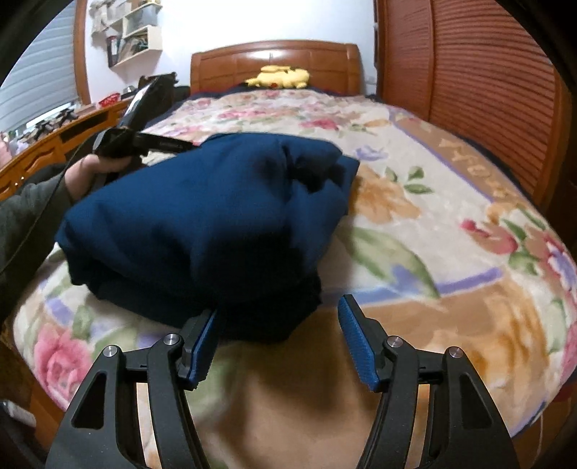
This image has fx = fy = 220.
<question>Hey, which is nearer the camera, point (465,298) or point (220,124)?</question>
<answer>point (465,298)</answer>
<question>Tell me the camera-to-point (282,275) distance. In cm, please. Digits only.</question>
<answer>10.2</answer>
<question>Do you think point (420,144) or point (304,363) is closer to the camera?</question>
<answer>point (304,363)</answer>
